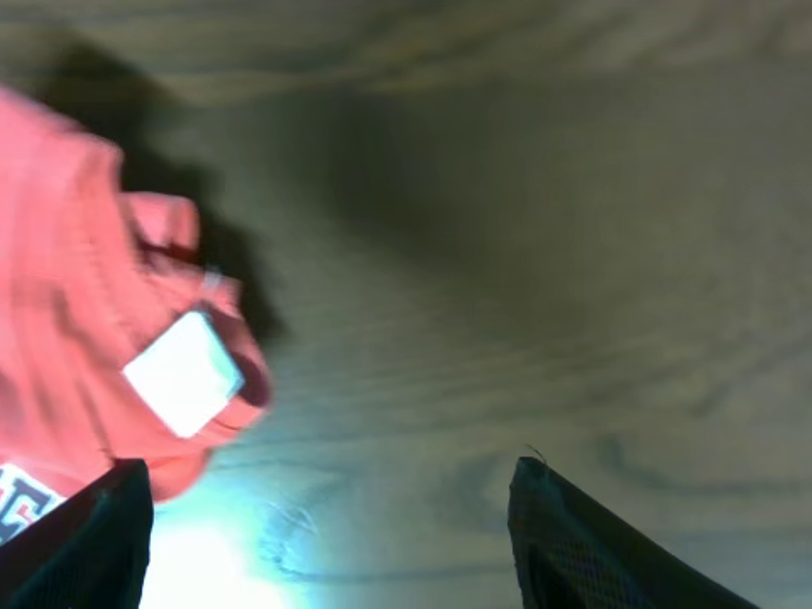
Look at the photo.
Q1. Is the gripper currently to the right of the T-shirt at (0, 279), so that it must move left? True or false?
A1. True

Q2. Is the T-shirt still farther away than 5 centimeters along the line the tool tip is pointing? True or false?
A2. True

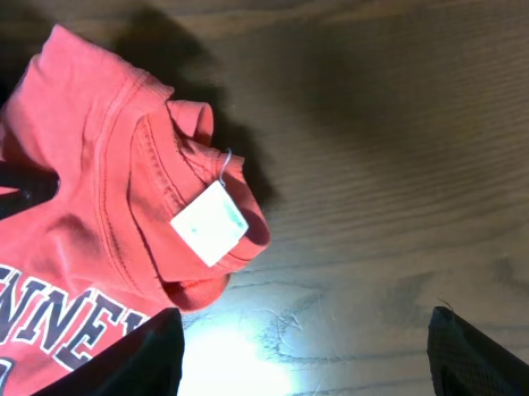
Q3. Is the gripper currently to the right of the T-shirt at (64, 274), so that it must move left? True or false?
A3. True

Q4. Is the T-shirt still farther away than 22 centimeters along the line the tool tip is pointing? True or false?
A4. False

